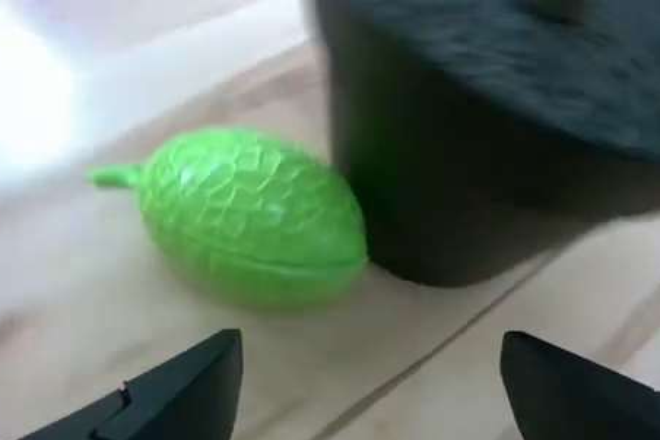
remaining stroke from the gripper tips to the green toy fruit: 40 mm.
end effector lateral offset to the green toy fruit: 34 mm left.
